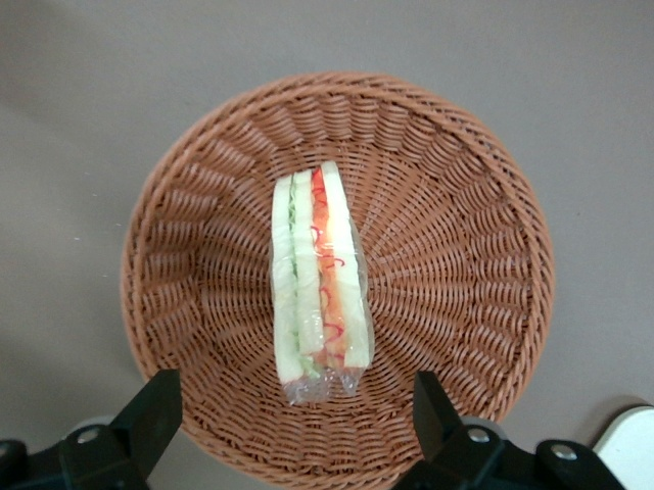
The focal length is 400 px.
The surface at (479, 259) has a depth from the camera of 304 millimeters.
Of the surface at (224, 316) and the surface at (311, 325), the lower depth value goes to the surface at (311, 325).
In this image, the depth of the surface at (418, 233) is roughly 302 millimeters.
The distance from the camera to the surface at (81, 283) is 321 millimeters.
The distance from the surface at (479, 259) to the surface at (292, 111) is 176 millimeters.
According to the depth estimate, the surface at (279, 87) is 249 millimeters from the camera.
